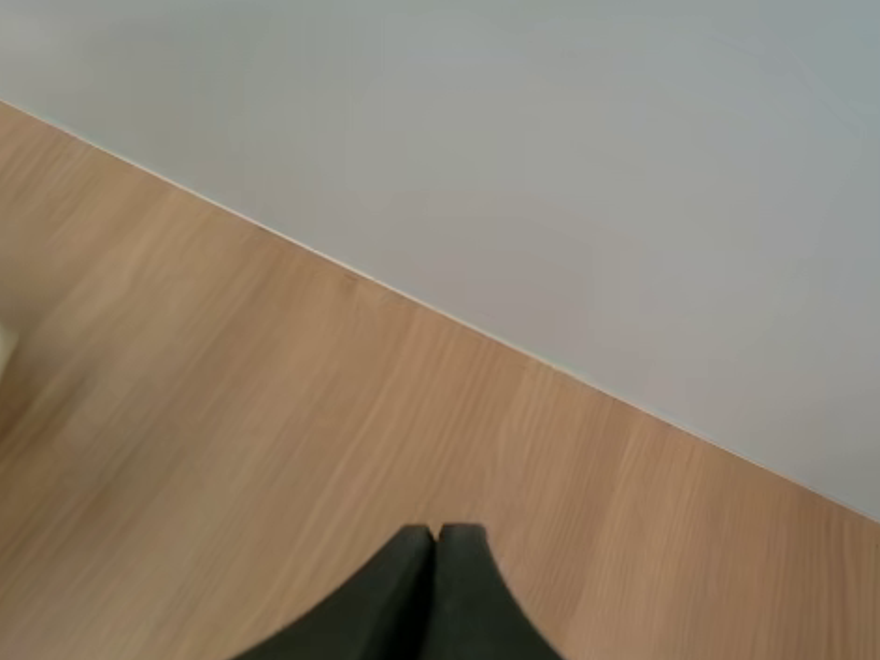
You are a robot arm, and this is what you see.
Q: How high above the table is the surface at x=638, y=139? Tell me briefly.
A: The surface at x=638, y=139 is 0.199m above the table.
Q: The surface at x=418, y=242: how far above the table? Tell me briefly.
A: The surface at x=418, y=242 is 0.058m above the table.
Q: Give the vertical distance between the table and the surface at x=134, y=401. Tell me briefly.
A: Measured up from the table, the surface at x=134, y=401 is at 0.000m.
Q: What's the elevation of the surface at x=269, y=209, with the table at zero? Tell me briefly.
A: The surface at x=269, y=209 is 0.022m above the table.
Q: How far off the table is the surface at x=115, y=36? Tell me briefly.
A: Measured up from the table, the surface at x=115, y=36 is at 0.106m.
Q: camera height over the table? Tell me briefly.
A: The lens's height over the table is 0.413m.
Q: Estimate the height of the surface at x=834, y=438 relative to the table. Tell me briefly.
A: The surface at x=834, y=438 is 0.063m above the table.
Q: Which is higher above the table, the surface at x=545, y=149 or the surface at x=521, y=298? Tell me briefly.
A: The one that's higher is the surface at x=545, y=149.
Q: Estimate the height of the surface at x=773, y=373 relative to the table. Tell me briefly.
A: The surface at x=773, y=373 is 0.093m above the table.
